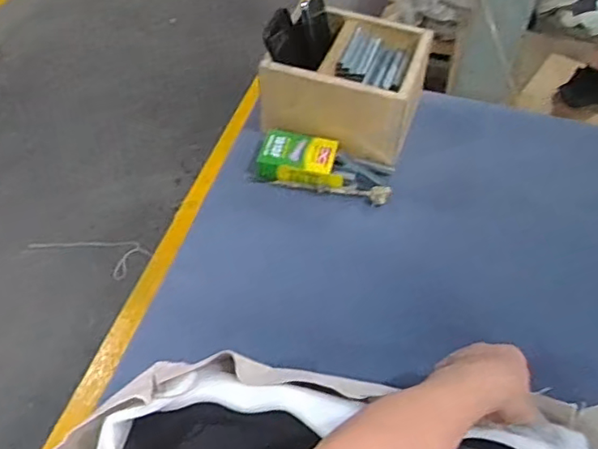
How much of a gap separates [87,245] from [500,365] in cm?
146.5

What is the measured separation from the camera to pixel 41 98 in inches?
85.07

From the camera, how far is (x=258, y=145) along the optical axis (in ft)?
3.017

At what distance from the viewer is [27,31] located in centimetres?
247.9

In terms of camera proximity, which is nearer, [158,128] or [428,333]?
[428,333]

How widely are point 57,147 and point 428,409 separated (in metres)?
1.869

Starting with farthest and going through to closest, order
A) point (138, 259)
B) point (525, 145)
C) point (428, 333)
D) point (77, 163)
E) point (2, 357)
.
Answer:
point (77, 163)
point (138, 259)
point (2, 357)
point (525, 145)
point (428, 333)

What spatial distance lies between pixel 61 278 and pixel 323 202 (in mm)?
1102

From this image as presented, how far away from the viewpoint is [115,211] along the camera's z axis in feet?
5.991

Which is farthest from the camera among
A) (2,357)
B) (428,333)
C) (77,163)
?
(77,163)

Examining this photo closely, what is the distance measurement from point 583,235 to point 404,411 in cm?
74.3

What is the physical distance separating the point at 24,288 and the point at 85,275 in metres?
0.168

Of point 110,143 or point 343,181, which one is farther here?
point 110,143

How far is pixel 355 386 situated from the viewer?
616 millimetres

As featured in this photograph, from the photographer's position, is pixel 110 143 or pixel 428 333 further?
pixel 110 143

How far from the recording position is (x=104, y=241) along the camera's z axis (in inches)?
69.59

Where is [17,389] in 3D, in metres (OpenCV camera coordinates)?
(-0.716, 0.419, 1.509)

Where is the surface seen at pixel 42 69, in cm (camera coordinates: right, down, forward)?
(-99.9, -60.4, 231.2)

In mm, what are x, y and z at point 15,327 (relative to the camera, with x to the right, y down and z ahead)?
(-766, 280, 1606)

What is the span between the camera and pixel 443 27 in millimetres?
2146

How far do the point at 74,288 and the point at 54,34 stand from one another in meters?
1.330

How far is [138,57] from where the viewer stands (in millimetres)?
2347

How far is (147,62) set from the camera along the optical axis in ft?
7.496
